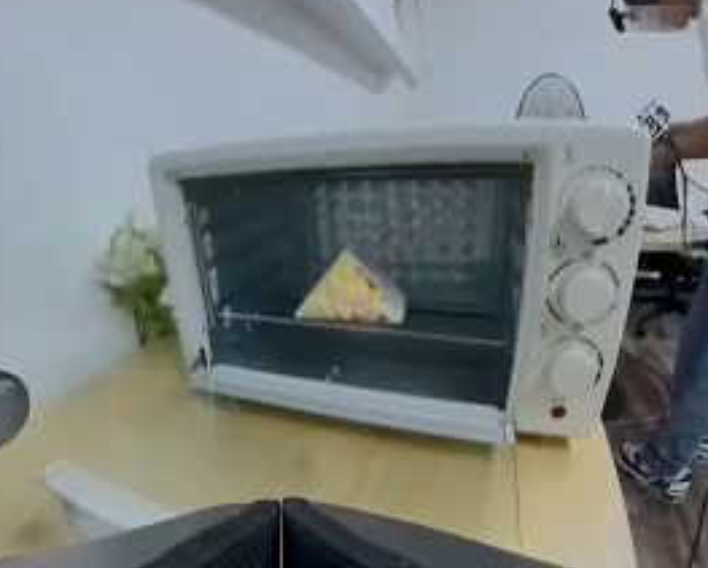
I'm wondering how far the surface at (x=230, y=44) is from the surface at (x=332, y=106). about 68.9 cm
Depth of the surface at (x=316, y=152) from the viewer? about 31.1 cm
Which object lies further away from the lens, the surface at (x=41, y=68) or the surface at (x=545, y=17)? the surface at (x=545, y=17)
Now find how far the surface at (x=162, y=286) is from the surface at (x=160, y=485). about 31.9 cm
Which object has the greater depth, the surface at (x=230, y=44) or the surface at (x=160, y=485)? the surface at (x=230, y=44)
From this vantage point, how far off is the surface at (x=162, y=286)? about 54.0 cm
